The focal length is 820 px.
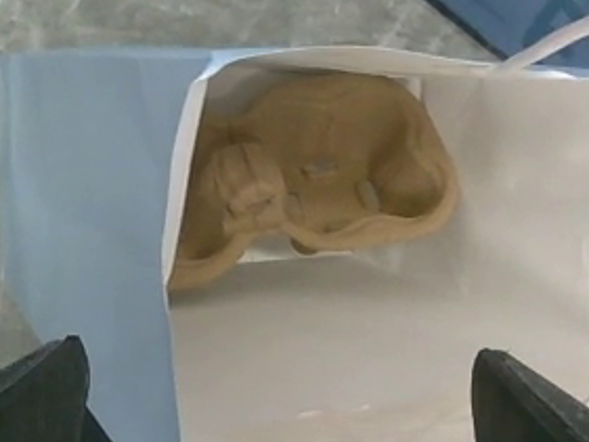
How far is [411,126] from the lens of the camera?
349mm

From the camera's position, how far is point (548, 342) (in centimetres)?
30.8

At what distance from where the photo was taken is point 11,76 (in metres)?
0.354

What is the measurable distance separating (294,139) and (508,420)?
0.826ft

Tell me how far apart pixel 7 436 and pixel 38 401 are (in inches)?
0.50

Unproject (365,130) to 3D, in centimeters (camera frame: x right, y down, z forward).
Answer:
(3.1, -3.9, 35.9)

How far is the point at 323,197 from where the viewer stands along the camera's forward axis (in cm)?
36.2

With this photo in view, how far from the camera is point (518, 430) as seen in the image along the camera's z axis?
0.380ft

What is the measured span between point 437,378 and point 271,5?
25.3cm

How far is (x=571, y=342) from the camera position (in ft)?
0.992

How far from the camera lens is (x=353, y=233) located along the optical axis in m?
0.345

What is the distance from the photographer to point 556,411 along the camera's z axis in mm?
107

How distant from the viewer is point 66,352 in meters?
0.138

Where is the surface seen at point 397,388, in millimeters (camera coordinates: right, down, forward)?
(35, 57, 274)

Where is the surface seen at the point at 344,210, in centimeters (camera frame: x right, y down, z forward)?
(2.2, -0.4, 35.8)
